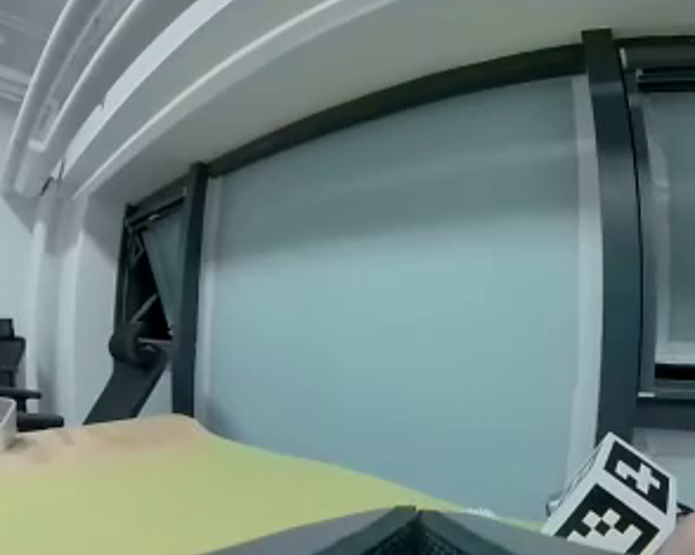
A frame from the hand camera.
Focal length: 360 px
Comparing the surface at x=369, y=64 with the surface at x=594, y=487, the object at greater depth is the surface at x=369, y=64.
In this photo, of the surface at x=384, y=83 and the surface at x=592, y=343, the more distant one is the surface at x=384, y=83.
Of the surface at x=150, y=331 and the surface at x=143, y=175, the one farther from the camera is the surface at x=150, y=331.
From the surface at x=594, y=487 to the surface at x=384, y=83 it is 119.9 centimeters.
